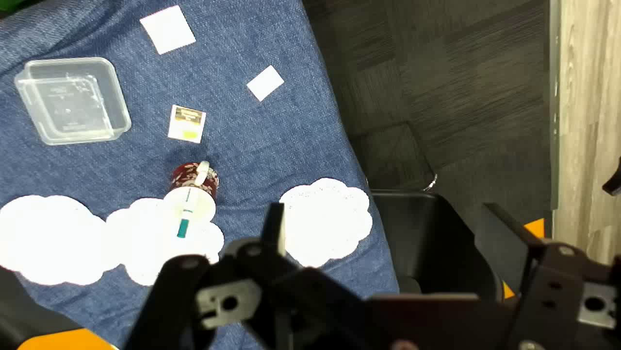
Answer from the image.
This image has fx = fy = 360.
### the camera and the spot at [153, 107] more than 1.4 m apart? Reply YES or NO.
NO

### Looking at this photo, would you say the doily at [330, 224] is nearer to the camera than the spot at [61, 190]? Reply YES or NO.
NO

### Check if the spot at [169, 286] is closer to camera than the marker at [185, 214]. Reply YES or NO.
YES

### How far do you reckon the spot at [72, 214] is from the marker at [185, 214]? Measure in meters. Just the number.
0.248

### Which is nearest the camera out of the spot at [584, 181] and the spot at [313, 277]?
spot at [313, 277]

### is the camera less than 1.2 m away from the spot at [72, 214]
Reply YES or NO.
YES

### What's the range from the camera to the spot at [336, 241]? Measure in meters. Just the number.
0.882

